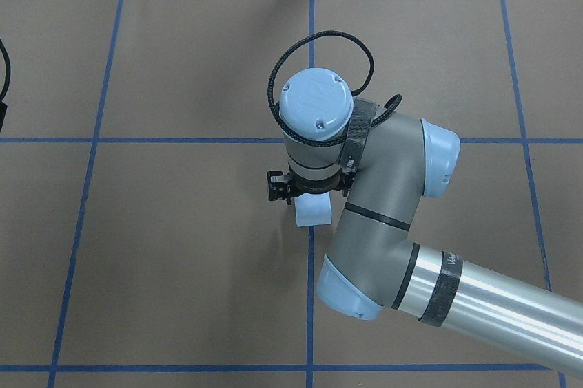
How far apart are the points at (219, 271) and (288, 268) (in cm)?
11.7
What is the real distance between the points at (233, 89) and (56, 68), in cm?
34.8
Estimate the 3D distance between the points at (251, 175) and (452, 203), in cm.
36.3
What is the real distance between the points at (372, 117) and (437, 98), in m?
0.48
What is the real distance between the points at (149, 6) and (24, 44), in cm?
26.0
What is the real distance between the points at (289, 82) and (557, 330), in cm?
36.1
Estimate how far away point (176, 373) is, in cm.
75.3
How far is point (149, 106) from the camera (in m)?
0.92
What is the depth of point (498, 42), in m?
0.98
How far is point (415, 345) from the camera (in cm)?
77.0
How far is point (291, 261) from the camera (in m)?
0.82
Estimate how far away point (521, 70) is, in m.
0.96
